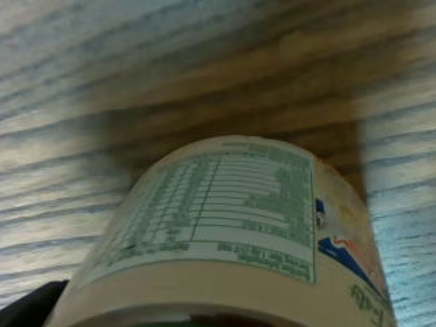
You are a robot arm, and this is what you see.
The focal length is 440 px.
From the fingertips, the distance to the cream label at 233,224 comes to 2.9 cm.
